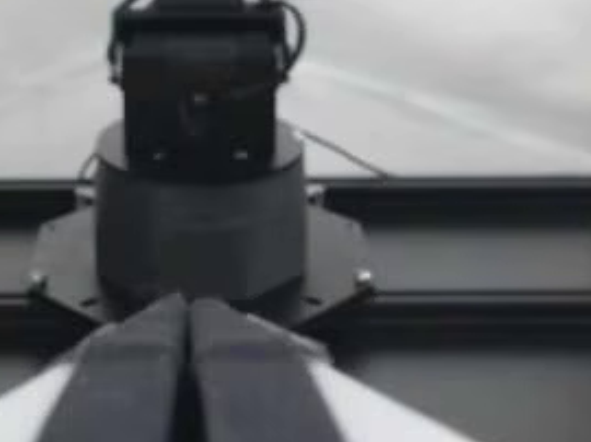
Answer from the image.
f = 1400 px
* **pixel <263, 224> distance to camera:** 72.2 cm.
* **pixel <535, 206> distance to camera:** 92.7 cm.
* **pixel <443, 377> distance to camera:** 73.2 cm.
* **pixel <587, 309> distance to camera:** 78.5 cm.
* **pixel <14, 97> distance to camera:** 99.5 cm.
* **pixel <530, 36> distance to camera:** 96.5 cm.
